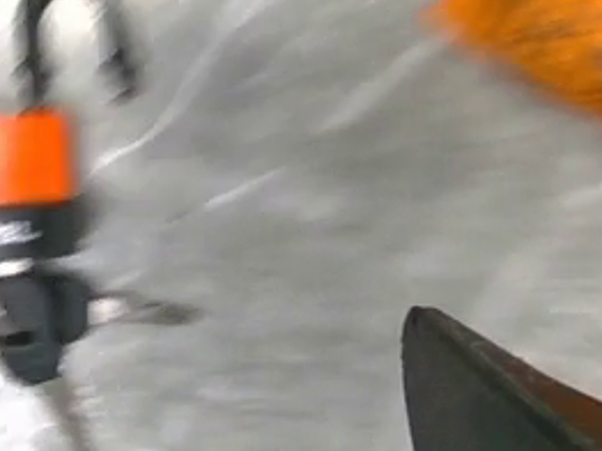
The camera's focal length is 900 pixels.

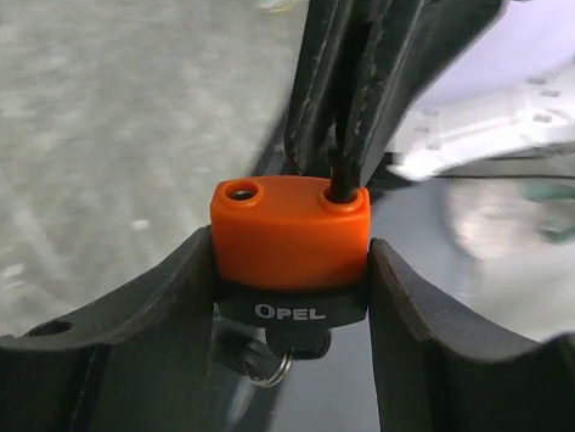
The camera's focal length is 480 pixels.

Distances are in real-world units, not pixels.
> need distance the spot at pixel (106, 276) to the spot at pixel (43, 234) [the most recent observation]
2.3 in.
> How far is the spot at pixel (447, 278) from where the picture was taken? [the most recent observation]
35.0 in.
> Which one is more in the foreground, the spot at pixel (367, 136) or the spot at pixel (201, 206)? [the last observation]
The spot at pixel (367, 136).
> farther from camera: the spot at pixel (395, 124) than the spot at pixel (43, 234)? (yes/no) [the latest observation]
No.
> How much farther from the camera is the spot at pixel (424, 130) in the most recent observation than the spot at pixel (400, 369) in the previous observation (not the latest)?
6.1 in.
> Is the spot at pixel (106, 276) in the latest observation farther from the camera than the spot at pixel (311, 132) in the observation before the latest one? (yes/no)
Yes.
